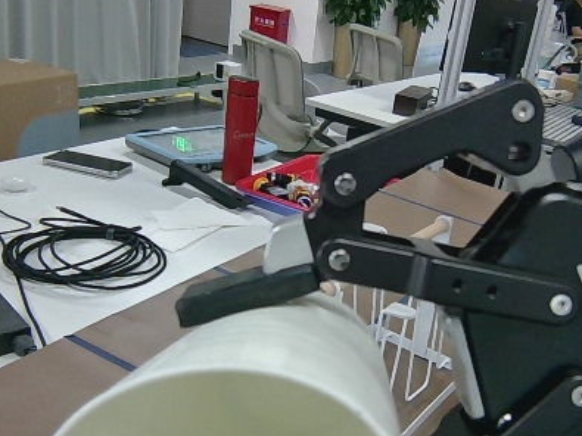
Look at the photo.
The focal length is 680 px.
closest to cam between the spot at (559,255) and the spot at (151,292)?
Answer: The spot at (559,255).
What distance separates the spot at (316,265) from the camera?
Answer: 17.2 centimetres.
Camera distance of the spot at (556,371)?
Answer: 17.3 centimetres.
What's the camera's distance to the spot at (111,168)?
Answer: 144.3 centimetres.
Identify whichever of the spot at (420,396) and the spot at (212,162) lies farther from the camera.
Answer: The spot at (212,162).
